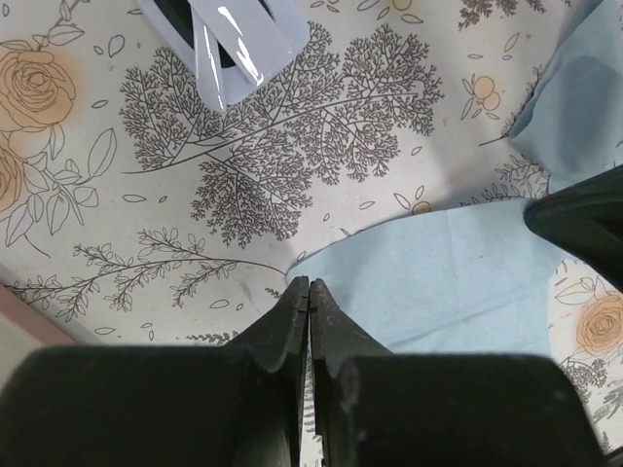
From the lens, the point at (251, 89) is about 142 mm away.
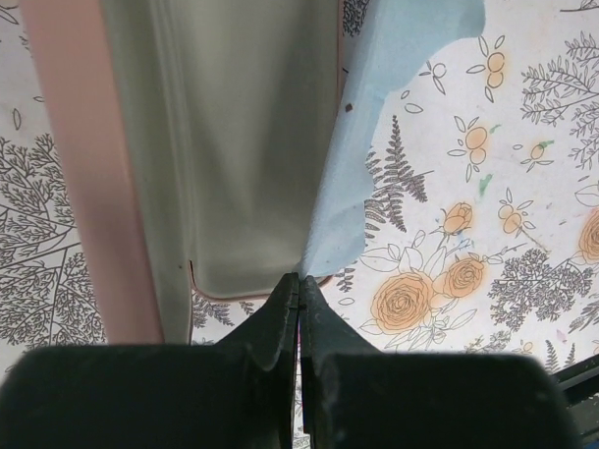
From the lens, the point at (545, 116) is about 206 mm away.
